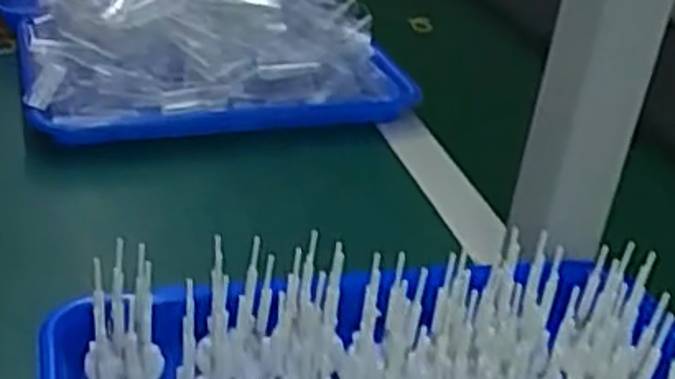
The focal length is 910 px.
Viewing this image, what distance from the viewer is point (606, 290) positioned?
0.485m

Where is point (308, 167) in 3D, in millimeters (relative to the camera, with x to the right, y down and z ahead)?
(-25, -19, 767)

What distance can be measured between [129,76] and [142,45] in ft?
0.114

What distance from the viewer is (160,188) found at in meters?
0.759

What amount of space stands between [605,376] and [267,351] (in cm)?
16.1

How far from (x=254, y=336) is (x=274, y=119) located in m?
0.332

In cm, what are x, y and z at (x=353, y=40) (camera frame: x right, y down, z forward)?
(1.3, -13.7, 84.5)

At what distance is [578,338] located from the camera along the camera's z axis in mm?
474

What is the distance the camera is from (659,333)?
0.449 metres

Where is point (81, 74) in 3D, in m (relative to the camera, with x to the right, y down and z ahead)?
(-0.217, -0.097, 0.752)

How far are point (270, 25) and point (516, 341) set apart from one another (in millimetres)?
446

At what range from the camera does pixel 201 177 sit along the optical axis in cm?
74.7

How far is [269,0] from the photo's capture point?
2.756ft

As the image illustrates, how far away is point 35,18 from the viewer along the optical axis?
87.2 centimetres

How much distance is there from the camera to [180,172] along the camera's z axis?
0.746 meters

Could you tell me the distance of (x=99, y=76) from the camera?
0.745 meters
